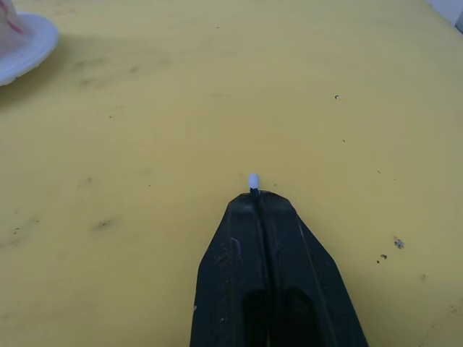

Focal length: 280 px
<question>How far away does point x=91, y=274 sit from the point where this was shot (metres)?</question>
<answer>0.090</answer>
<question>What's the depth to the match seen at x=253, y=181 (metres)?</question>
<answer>0.110</answer>
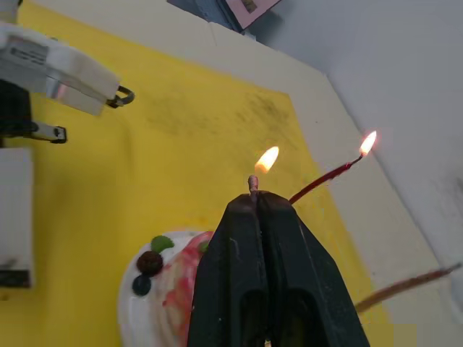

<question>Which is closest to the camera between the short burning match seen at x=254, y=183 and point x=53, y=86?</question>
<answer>short burning match seen at x=254, y=183</answer>
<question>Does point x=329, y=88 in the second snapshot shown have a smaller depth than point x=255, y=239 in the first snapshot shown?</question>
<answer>no</answer>
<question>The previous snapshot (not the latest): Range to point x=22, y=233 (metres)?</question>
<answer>0.100</answer>
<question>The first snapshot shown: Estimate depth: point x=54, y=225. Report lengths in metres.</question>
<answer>0.102</answer>
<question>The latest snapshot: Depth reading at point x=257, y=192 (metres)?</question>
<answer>0.100</answer>
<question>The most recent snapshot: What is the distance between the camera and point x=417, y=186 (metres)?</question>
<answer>0.604</answer>
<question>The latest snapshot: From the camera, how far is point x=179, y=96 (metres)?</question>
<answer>0.393</answer>
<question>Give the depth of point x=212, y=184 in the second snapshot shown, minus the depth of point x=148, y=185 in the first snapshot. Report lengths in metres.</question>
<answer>0.216</answer>
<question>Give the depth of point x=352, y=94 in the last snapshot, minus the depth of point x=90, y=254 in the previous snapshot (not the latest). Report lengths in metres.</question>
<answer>0.682</answer>
